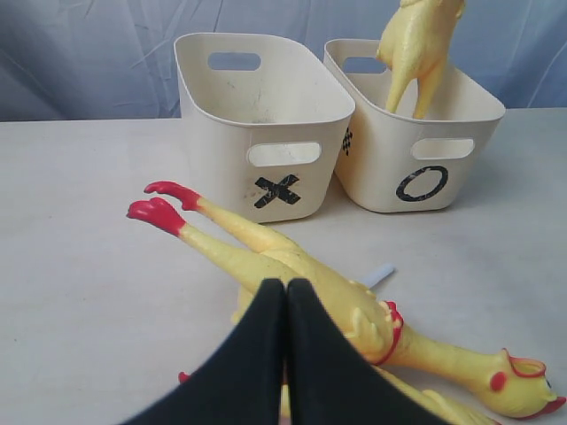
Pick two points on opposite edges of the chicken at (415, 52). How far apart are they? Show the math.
Actual size ≈ 8.3 cm
Edge pixels: (380, 41), (445, 62)
Size in the image = √((445 - 380)² + (62 - 41)²) = 68 px
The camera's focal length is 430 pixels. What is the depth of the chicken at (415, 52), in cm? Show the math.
Distance = focal length · actual size / size in the image = 430 · 8.3 / 68 = 52.5 cm
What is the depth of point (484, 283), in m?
0.498
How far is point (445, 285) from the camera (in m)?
0.487
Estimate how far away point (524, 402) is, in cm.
34.5
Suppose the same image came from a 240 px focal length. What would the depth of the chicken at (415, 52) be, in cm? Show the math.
Distance = focal length · actual size / size in the image = 240 · 8.3 / 68 = 29.3 cm
